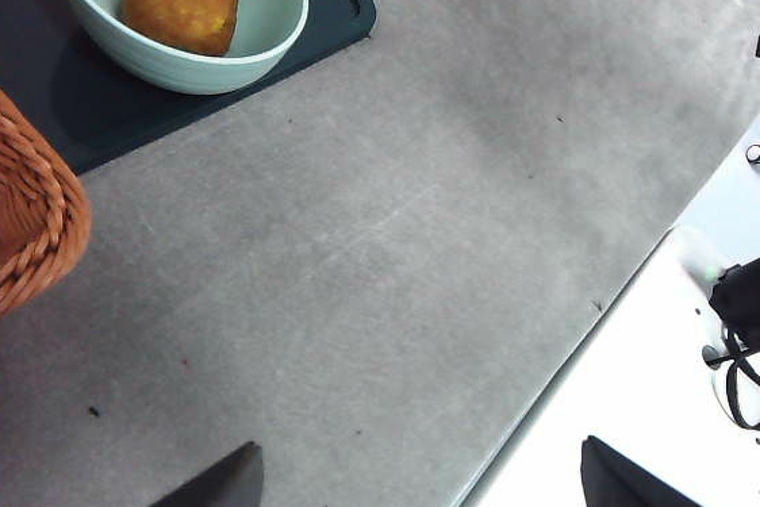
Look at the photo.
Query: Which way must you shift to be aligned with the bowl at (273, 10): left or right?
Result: Left.
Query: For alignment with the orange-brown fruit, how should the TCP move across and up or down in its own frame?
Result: 12.0 cm to the left and 10.0 cm up.
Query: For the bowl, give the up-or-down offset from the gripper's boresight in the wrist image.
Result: 10.7 cm up.
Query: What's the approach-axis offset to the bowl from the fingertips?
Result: 28.1 cm.
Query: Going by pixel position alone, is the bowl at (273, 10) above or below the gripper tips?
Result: Above.
